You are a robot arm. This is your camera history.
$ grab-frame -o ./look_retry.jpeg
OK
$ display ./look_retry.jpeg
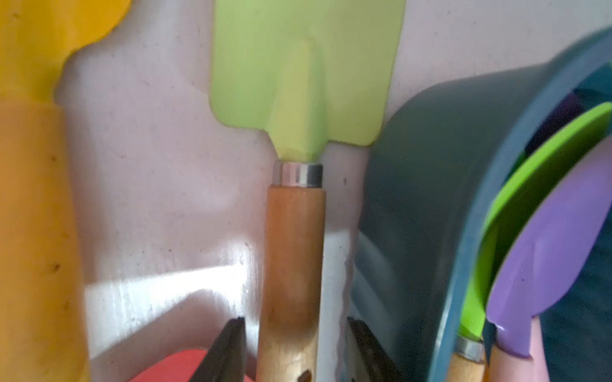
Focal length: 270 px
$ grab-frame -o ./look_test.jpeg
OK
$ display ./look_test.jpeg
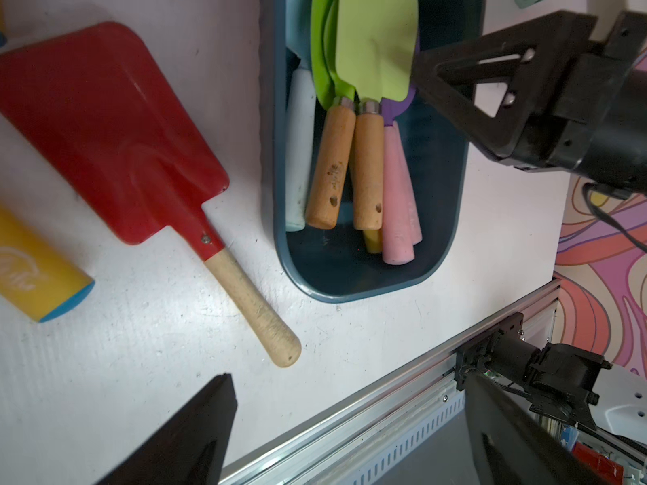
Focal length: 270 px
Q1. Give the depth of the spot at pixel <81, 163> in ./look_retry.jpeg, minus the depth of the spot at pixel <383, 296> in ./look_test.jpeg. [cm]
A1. -20.3 centimetres

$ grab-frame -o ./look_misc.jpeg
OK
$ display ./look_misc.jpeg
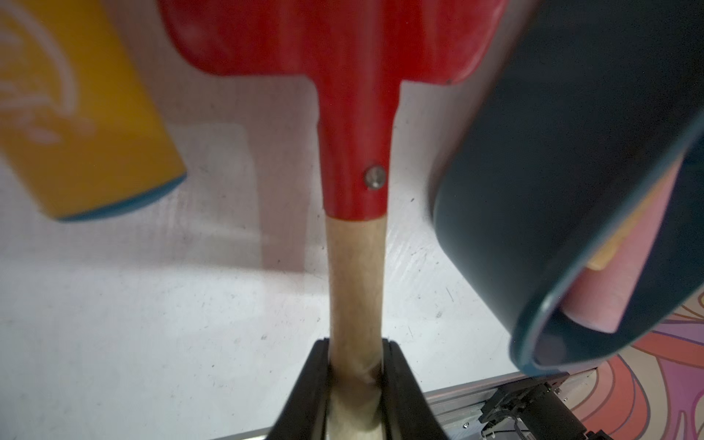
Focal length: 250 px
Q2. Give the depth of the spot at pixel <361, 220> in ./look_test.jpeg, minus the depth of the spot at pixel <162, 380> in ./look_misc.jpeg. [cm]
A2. 8.5 centimetres

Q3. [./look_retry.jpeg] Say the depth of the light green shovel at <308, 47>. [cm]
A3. 10.1 centimetres

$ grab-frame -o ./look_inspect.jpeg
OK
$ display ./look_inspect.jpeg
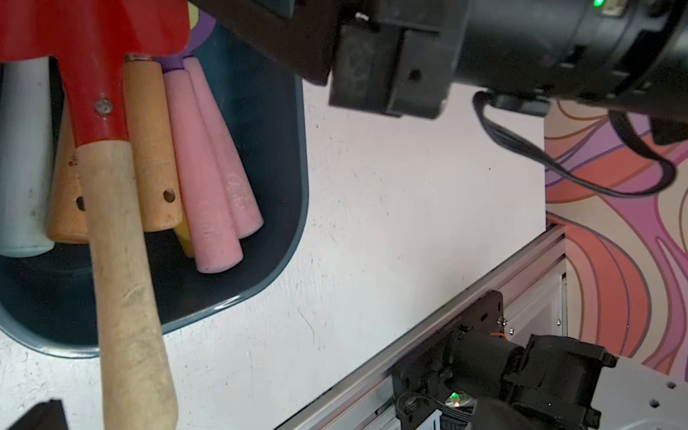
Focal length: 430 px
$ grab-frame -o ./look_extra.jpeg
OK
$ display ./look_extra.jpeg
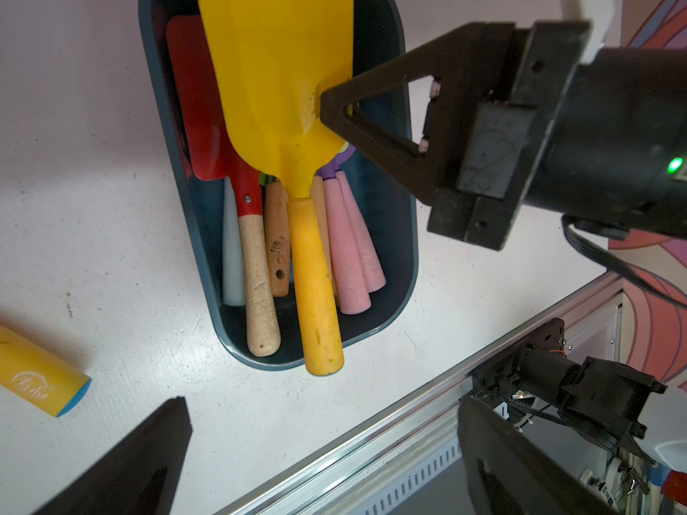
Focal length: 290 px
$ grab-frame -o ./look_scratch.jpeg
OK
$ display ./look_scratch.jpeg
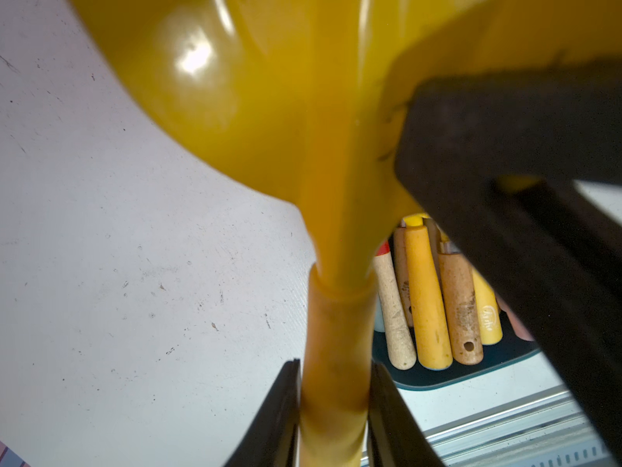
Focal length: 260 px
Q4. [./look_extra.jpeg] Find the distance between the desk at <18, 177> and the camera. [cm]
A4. 16.1 centimetres

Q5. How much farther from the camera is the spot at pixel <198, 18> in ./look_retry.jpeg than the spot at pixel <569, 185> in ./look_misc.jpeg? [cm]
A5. 2.1 centimetres

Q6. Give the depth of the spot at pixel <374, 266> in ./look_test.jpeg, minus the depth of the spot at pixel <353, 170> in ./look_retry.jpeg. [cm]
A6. 10.4 centimetres

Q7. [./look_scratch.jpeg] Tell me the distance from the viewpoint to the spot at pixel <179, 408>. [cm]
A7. 32.4 centimetres

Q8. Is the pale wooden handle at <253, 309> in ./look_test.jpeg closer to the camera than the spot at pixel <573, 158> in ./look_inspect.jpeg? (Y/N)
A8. Y

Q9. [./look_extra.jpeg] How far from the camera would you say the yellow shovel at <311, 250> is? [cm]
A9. 16.5 centimetres

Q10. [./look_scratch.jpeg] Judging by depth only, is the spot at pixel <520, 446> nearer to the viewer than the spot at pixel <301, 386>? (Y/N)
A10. N

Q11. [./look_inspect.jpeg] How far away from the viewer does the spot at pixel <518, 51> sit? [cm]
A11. 12.8 centimetres

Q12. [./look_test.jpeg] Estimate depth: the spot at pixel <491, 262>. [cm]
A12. 40.2 centimetres

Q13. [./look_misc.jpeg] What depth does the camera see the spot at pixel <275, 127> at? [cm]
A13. 8.2 centimetres

